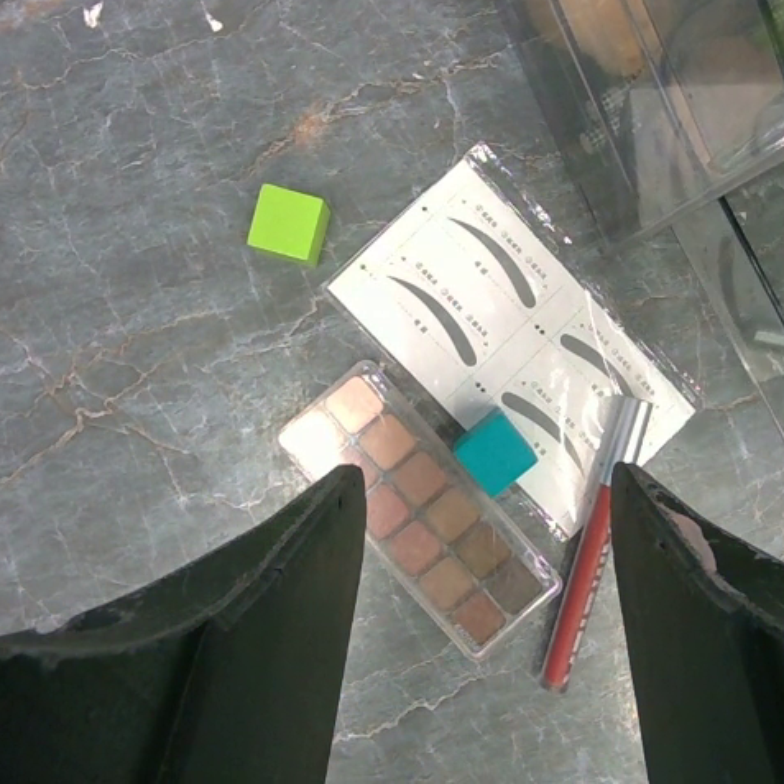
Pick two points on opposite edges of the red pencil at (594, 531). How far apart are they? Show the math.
Actual span ≈ 13.2 cm
Opposite edges: (548, 689), (634, 399)
Span in pixels = √((634 - 548)² + (689 - 399)²) = 302 px
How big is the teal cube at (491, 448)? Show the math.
Actual span ≈ 2.7 cm
Opposite edges: (474, 428), (516, 478)
Span in pixels = √((516 - 474)² + (478 - 428)²) = 65 px
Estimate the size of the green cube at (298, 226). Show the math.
Actual span ≈ 2.8 cm
Opposite edges: (253, 214), (324, 234)
Span in pixels = √((324 - 253)² + (234 - 214)²) = 74 px
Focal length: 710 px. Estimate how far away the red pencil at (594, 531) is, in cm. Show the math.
Depth = focal length × actual span / span in pixels = 710 × 13.2 / 302 = 31.0 cm
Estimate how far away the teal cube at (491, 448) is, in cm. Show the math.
Depth = focal length × actual span / span in pixels = 710 × 2.7 / 65 = 29.5 cm
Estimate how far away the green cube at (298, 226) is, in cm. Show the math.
Depth = focal length × actual span / span in pixels = 710 × 2.8 / 74 = 26.9 cm
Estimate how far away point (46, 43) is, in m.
0.284
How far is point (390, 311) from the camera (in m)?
0.302
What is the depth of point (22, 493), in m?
0.287
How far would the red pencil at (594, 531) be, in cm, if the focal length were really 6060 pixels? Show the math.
Depth = focal length × actual span / span in pixels = 6060 × 13.2 / 302 = 264.9 cm
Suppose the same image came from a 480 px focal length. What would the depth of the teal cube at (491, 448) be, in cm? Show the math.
Depth = focal length × actual span / span in pixels = 480 × 2.7 / 65 = 19.9 cm
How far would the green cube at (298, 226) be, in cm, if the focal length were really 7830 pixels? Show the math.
Depth = focal length × actual span / span in pixels = 7830 × 2.8 / 74 = 296.3 cm
